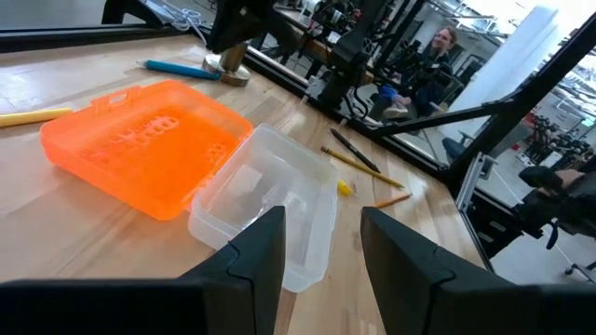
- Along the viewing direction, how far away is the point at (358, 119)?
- approx. 74.4 cm
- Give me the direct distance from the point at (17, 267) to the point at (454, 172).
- approx. 80.0 cm
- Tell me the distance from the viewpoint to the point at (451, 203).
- approx. 68.3 cm
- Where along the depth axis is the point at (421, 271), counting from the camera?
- approx. 6.4 cm
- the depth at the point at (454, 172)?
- approx. 75.2 cm
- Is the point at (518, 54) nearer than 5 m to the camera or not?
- yes
